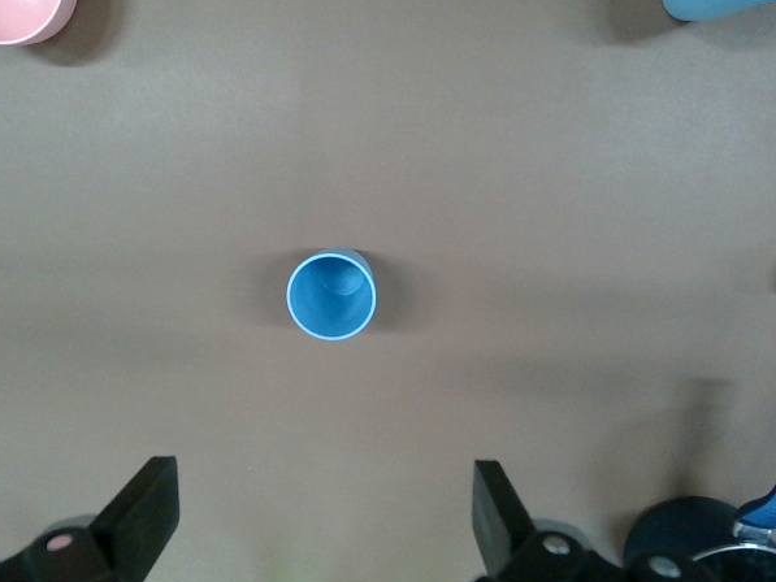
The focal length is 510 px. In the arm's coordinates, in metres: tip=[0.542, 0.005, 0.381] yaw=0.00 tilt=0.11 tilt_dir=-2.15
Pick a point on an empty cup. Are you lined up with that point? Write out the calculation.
Empty cup: pixel (329, 295)
Spot straight below the gripper: (368, 287)
Offset right in the picture ≈ -0.045 m
Offset up in the picture ≈ -0.026 m
Picture right, in the arm's axes = (cos(yaw), sin(yaw)) = (cos(0.00), sin(0.00)) = (1.000, 0.000)
Picture up, in the arm's axes = (-sin(yaw), cos(yaw)) = (0.000, 1.000)
Move = offset right × picture right + offset up × picture up = -0.045 × (1.000, 0.000) + (-0.026) × (0.000, 1.000) = (-0.045, -0.026) m
Goal = tip + move = (0.542, 0.005) + (-0.045, -0.026) = (0.497, -0.021) m
Length of the move = √((-0.045)² + (-0.026)²) = 0.052 m
Lined up (within 0.02 m)? 0.052 ≥ 0.02, so no
